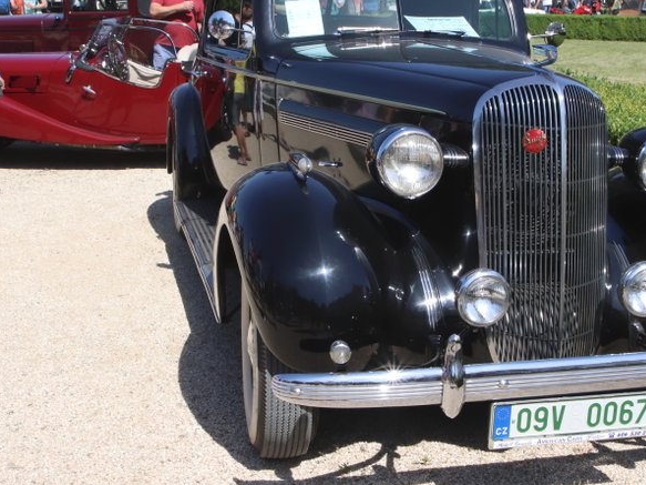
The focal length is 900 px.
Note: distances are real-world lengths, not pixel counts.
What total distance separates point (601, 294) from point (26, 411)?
8.36 feet

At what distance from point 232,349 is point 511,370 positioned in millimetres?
2175

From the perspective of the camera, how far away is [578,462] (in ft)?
11.9

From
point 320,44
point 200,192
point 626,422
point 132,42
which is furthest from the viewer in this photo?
point 132,42

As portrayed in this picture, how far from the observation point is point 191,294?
5.65 meters

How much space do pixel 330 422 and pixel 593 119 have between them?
170 cm

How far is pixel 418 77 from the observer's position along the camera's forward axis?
12.0 feet

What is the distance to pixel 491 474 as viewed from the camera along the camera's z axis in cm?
352

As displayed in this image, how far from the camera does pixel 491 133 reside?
10.6ft

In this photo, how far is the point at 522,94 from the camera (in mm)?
3256

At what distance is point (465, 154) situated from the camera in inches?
130

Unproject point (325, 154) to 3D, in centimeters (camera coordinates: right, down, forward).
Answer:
(1, -40, 408)

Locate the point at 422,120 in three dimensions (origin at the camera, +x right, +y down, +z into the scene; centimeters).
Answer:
(39, -48, 352)

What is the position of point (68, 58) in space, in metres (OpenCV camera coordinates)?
(-2.54, -1.84, 9.09)

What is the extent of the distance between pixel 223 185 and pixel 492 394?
3.26 m

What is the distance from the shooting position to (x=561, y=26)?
5.14 metres

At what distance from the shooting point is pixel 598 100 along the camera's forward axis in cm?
344

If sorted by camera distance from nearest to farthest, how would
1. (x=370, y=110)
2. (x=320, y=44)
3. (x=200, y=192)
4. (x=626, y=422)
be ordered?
(x=626, y=422) < (x=370, y=110) < (x=320, y=44) < (x=200, y=192)

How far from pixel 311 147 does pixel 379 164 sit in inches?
40.8

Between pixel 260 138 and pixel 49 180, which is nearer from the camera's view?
pixel 260 138

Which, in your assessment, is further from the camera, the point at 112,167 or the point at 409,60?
the point at 112,167

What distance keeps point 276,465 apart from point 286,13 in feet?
7.74

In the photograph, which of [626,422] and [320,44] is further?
[320,44]
